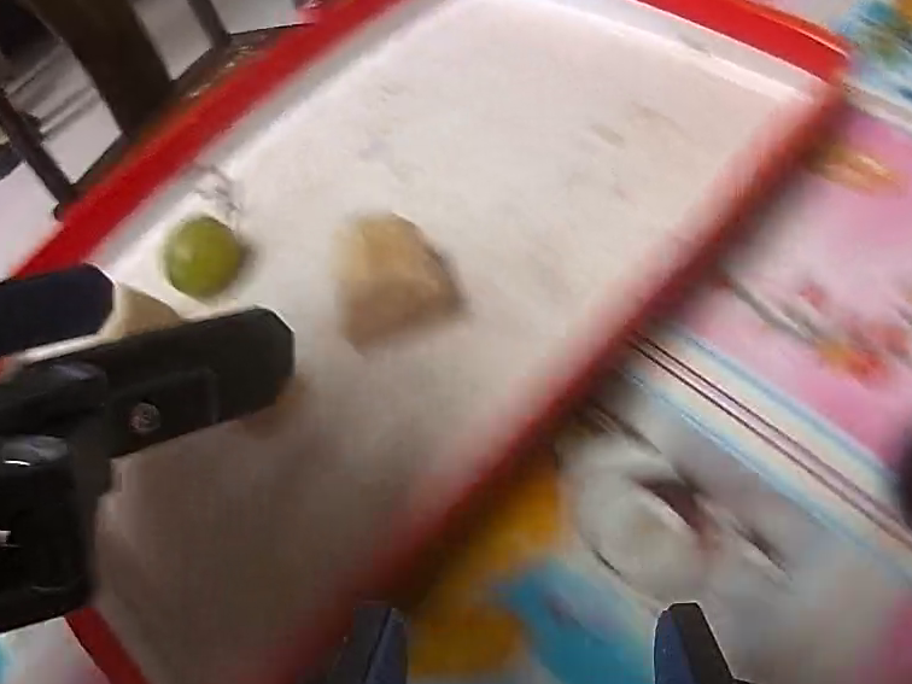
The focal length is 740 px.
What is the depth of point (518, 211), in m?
0.230
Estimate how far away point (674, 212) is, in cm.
22.0
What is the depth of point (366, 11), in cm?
28.4
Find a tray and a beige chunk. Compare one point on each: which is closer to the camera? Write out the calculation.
Tray: pixel (571, 122), depth ≈ 24.9 cm
Beige chunk: pixel (396, 285), depth ≈ 19.5 cm
Comparison: 19.5 < 24.9
Answer: beige chunk
